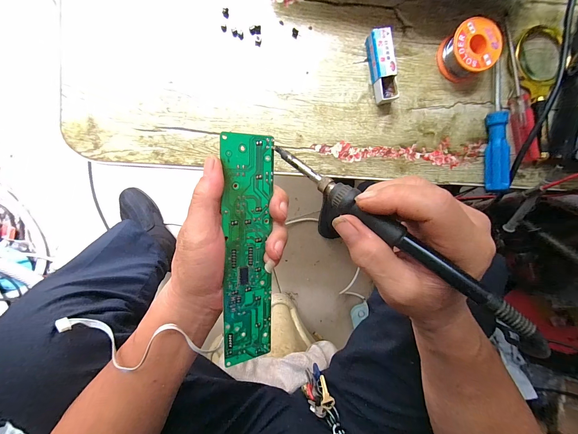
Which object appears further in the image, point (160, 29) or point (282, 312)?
point (282, 312)

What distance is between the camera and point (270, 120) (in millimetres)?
289

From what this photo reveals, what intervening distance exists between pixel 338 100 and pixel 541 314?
0.84m

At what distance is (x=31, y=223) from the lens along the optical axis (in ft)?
2.32

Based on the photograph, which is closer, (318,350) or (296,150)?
(296,150)

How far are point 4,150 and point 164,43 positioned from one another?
0.75 metres

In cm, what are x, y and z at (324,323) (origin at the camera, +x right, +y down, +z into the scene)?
(11.3, 34.0, 82.3)

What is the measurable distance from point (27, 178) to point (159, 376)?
2.683 feet

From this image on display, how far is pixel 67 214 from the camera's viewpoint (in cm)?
75.2

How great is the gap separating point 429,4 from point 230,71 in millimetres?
239

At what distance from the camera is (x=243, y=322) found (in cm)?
23.9

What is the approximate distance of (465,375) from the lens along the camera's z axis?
0.738 feet

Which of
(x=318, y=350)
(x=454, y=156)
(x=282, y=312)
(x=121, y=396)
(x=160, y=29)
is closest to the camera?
(x=121, y=396)

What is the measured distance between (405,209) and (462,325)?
13.1 cm

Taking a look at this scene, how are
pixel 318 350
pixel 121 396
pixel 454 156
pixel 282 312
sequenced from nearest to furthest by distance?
pixel 121 396
pixel 454 156
pixel 318 350
pixel 282 312

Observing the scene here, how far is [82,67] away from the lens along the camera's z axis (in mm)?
266

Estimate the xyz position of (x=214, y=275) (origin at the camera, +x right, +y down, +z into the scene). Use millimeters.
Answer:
(-60, 47, 207)

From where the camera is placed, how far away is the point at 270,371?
512 mm

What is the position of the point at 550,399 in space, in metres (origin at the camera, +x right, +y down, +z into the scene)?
(0.639, 0.447, 0.630)

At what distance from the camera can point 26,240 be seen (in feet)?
2.30

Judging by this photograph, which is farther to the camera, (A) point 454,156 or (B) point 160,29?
(A) point 454,156

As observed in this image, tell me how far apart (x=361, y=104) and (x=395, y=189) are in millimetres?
176

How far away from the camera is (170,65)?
10.89 inches
